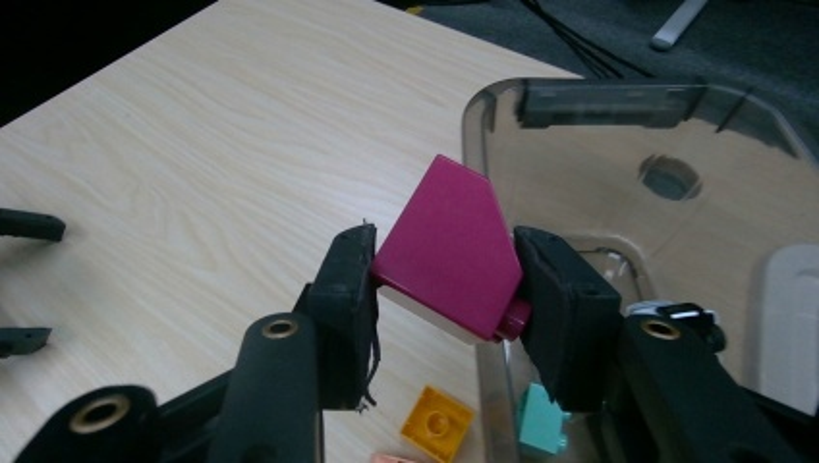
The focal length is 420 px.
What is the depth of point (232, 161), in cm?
37.5
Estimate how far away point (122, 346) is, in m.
0.29
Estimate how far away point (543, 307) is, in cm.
8.0
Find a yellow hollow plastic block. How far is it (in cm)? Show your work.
Location: (435, 425)
Edge pixels: (411, 411), (462, 439)
Apparent size = √((462 − 411)² + (439 − 411)²) = 58 px
Real size ≈ 3.1 cm
Distance = focal length × real size / apparent size = 420 × 3.1 / 58 = 22.4 cm
